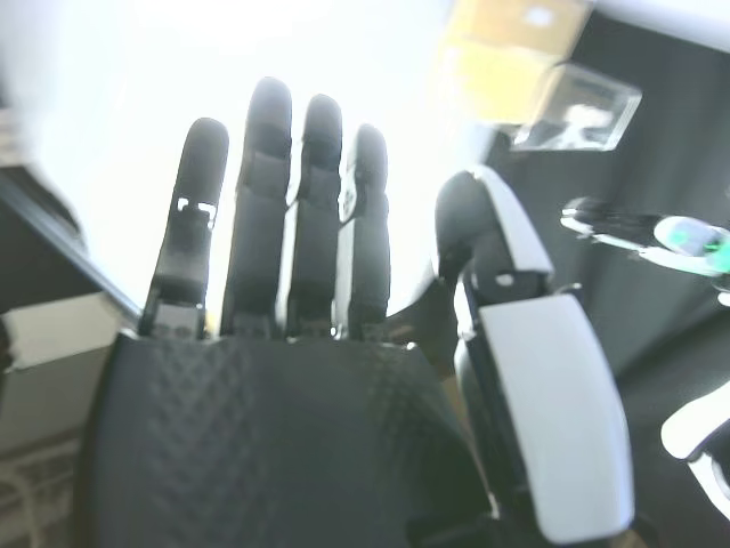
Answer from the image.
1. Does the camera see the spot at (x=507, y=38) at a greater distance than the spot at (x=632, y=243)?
No.
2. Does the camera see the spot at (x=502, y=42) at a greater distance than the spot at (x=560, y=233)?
No.
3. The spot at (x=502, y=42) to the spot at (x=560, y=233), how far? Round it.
The spot at (x=502, y=42) and the spot at (x=560, y=233) sit about 0.77 meters from each other.
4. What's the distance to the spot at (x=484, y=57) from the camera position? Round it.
From where the picture was taken, the spot at (x=484, y=57) is about 0.34 meters away.
